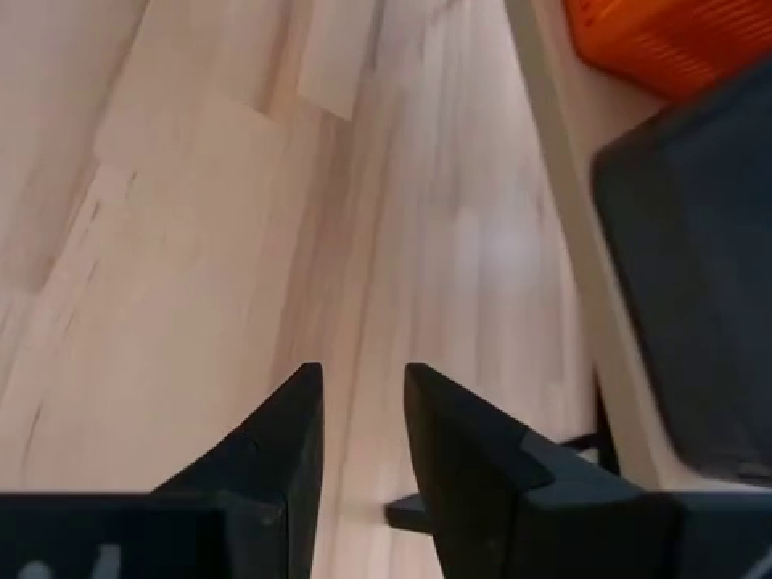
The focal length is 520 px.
Up or down in the image to point at the orange basket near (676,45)?
Up
How far should the end effector advance along its axis to be level with the orange basket?
4.6 inches
Is the orange basket found on the right side of the jaws from the camera's view?
Yes
